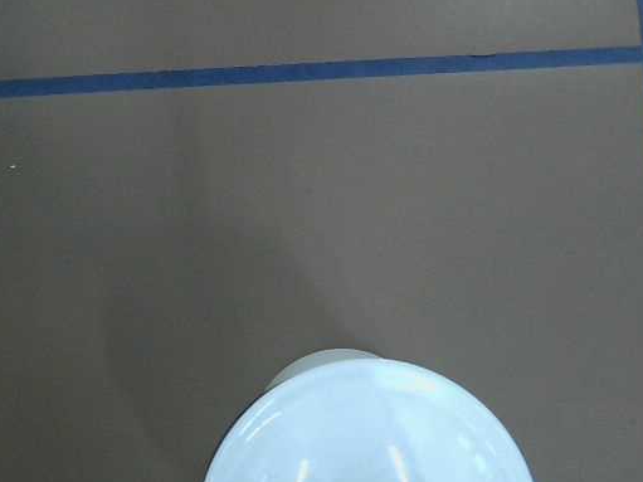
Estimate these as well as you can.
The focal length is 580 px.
### Please tell me the depth of the point at column 188, row 481 as seen from the camera. Roughly is fine. Reply in plain English.
About 32 cm.

### How much distance separates the camera from the point at column 452, row 353? Roughly is fine. Reply in plain English.
32 cm, roughly.

### the camera and the point at column 252, row 173 less than 10 cm apart?
no

### From the camera, how far is the point at column 637, row 52? Roughly is fine. Reply in plain English.
It's 32 cm away.

### how far between the point at column 452, row 353 and the point at column 173, row 423
Roughly is fine. Reply in plain English.
Somewhere around 16 cm.

### From this vantage point, how far off is the point at column 547, row 344? Roughly is fine. Reply in plain English.
32 cm or so.

